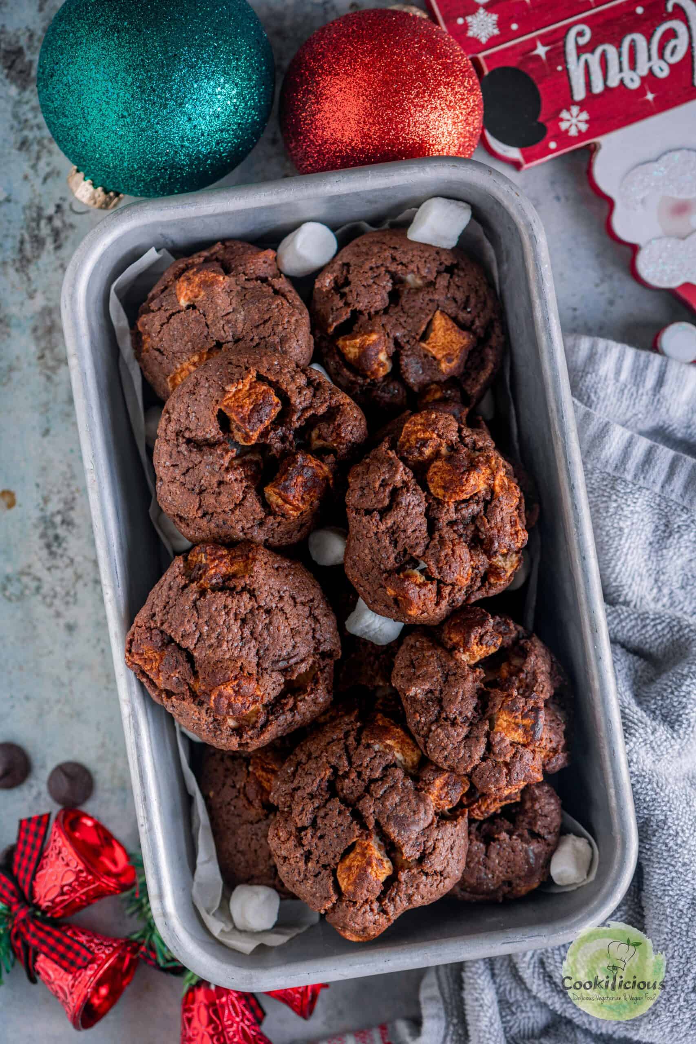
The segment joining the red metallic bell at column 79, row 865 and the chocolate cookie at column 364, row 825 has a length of 4.6 inches.
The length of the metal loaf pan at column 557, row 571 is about 9.1 inches.
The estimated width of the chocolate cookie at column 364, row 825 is 2.3 inches.
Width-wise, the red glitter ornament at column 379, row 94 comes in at 2.3 inches.
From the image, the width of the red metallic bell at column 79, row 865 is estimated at 1.4 inches.
